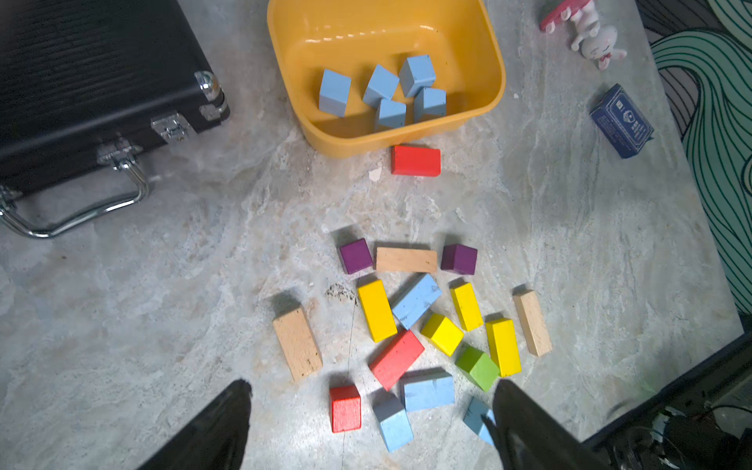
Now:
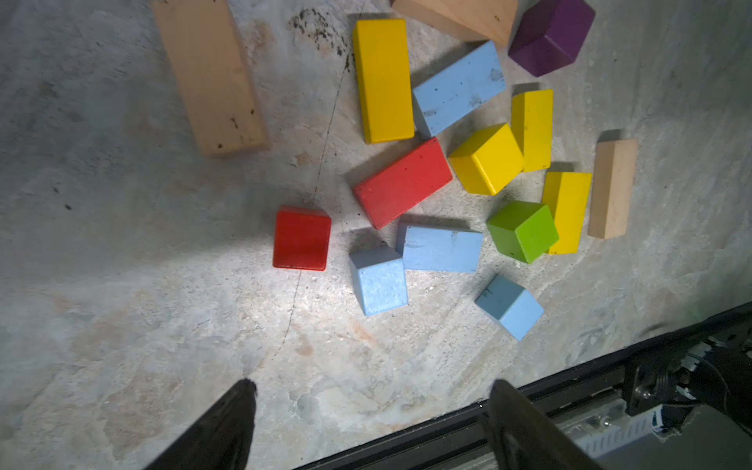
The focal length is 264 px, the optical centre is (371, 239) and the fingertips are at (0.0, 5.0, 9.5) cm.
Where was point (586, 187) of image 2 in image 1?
[512, 326]
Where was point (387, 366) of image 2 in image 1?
out of view
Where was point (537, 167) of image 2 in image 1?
[475, 326]
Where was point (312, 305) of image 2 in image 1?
[354, 448]
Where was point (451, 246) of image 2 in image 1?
[434, 389]
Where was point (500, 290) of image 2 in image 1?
[477, 410]
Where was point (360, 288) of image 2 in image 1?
[382, 433]
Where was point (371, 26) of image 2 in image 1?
[365, 288]
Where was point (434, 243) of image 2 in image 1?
[423, 390]
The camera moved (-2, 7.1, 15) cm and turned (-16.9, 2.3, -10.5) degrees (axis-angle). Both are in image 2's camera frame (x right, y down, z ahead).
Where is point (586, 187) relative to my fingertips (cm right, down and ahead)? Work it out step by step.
Same point in image 1: (512, 326)
Lens distortion: small
With the camera's turn undone = (512, 326) rotated by (16.9, -2.3, 10.5) degrees = (481, 266)
Parallax in x = 481 - 586 = -105 px
Pixels from centre = 481 - 371 = 110 px
Depth = (focal length * move right - pixels from centre * move ahead) / parallax = (264 * (-2) - 110 * 15) / (-105) = (-528 - 1650) / (-105) = -2178 / (-105) = 20.7 cm
Right of the camera ~ 16.9 cm
Down from the camera ~ -3.9 cm
Offset = (right, down, depth) - fingertips = (16.9, -3.9, 20.7) - (0.0, 5.0, 9.5) = (16.9, -8.9, 11.2) cm
Between the fingers? no
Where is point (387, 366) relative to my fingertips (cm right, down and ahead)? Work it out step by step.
Same point in image 1: out of view, so can't triangulate
Estimated depth ~ 21.2 cm
Right of the camera ~ 1.3 cm
Down from the camera ~ 9.5 cm
Offset = (right, down, depth) - fingertips = (1.3, 9.5, 21.2) - (0.0, 5.0, 9.5) = (1.3, 4.5, 11.7) cm
Between the fingers? no
